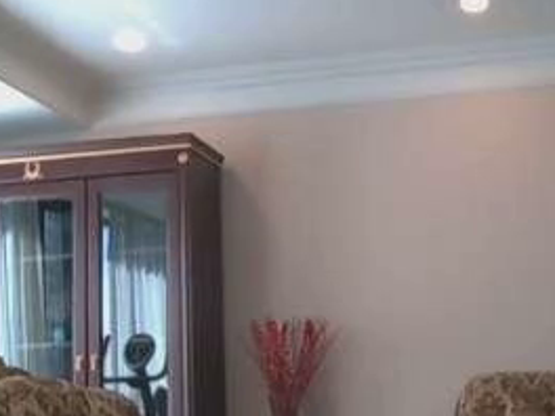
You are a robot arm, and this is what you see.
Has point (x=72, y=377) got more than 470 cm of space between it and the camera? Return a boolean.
false
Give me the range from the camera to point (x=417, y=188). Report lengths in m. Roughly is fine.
Close to 3.84 m.
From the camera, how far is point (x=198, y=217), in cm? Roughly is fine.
379 cm from the camera.
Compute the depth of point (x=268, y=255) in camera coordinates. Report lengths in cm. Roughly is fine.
Around 397 cm.
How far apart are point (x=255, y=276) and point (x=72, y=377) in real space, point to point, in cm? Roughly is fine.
Somewhere around 93 cm.
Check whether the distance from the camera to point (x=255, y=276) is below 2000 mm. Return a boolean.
false
